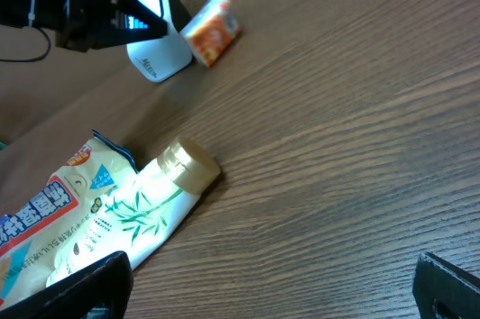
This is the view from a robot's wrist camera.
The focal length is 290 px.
- How far does the hand have to reach forward to get level with the packet @ [30, 234]? [centimeters] Format: JSON
- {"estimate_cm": 15.6}
- Work out how far left or right the packet @ [30, 234] is from the claw. [centimeters] Format: JSON Positive means left.
- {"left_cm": 23.8}
